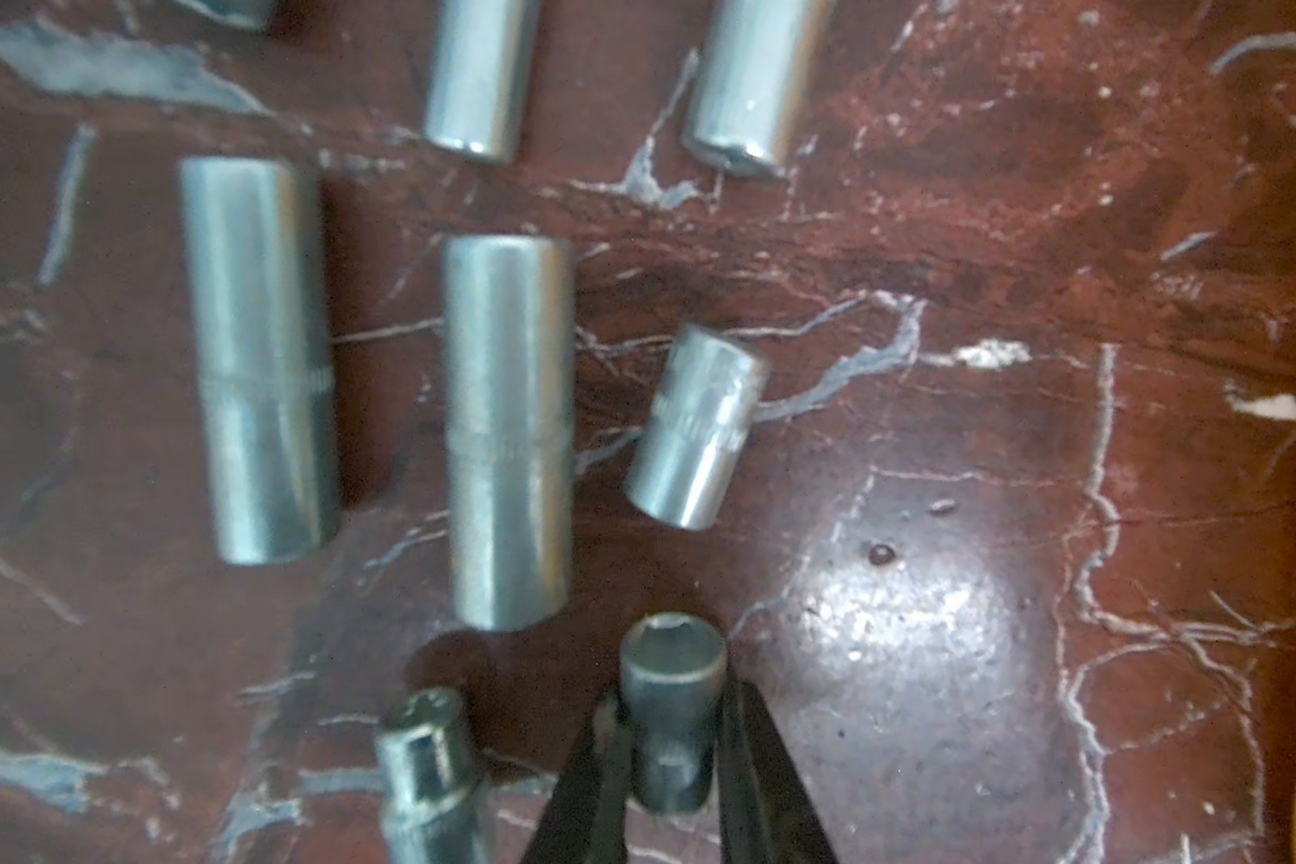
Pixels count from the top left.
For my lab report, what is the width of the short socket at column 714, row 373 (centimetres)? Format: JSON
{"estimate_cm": 1.3}
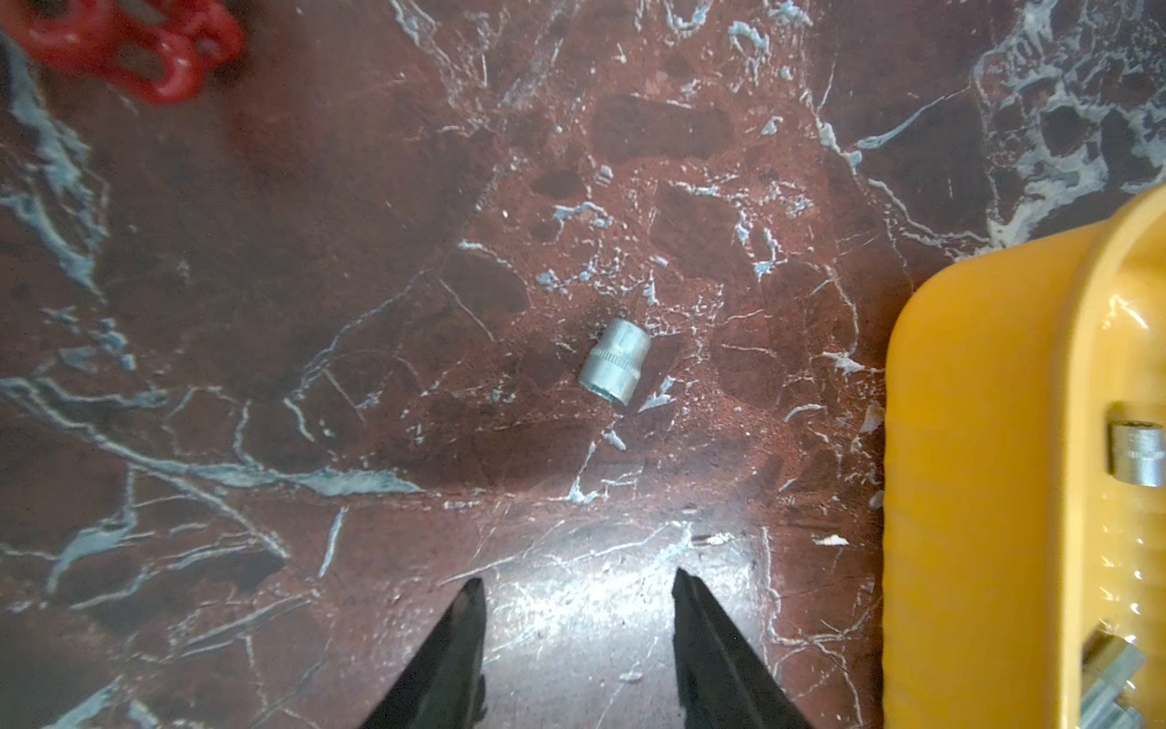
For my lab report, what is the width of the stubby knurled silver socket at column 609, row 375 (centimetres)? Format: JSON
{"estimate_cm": 1.7}
